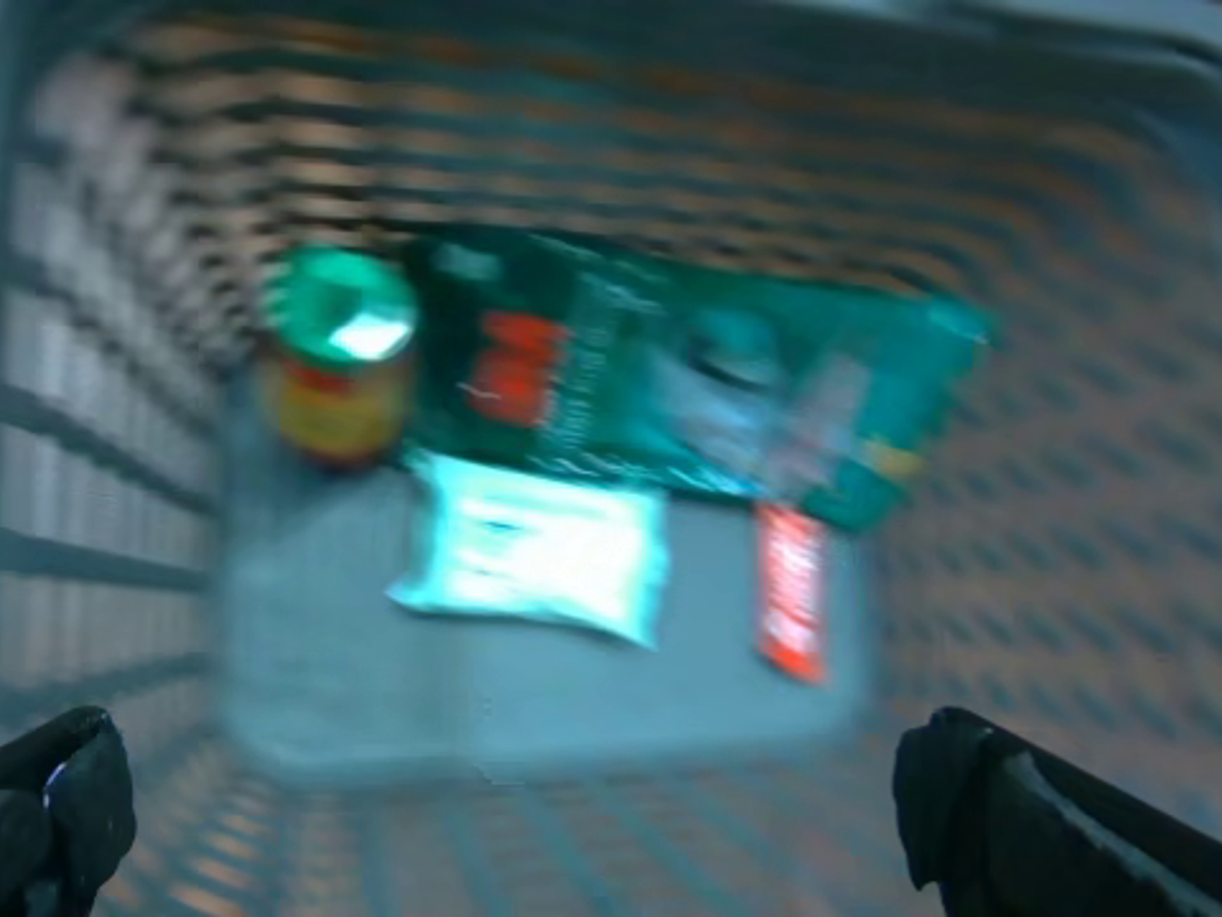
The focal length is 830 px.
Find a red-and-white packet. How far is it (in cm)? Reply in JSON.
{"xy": [787, 533], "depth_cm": 46.0}
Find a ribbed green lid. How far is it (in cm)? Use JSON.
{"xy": [347, 322], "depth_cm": 30.3}
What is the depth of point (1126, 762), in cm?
31.1
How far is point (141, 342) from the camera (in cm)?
30.1
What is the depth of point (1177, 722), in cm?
29.7
